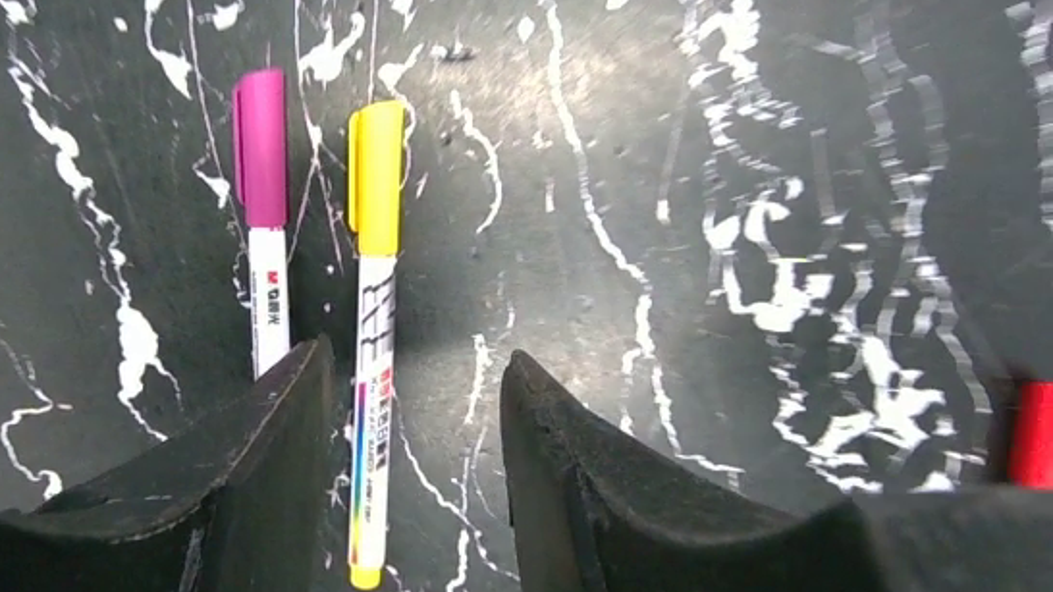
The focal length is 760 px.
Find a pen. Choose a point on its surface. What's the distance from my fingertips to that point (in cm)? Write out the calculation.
Where the fingertips would meet: at (413, 363), depth ≈ 14.9 cm
Pen: at (373, 209), depth ≈ 20.6 cm
Ahead = object depth - fingertip depth = 20.6 - 14.9 = 5.7 cm
Right of the fingertips ≈ -1.1 cm
Down from the fingertips ≈ -3.5 cm
Straight-line distance = sqrt(ahead^2 + right^2 + down^2) = sqrt(5.7^2 + (-1.1)^2 + (-3.5)^2) = 6.8 cm
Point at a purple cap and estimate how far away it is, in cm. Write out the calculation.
Location: (257, 112)
Opposite edges: (257, 72), (262, 226)
Apparent size = sqrt((262 - 257)^2 + (226 - 72)^2) = 154 px
Real size ≈ 4.1 cm
Distance from the camera = focal length * real size / apparent size = 760 * 4.1 / 154 = 20.2 cm
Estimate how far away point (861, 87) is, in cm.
21.6
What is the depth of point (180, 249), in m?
0.214
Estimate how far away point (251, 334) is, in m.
0.219
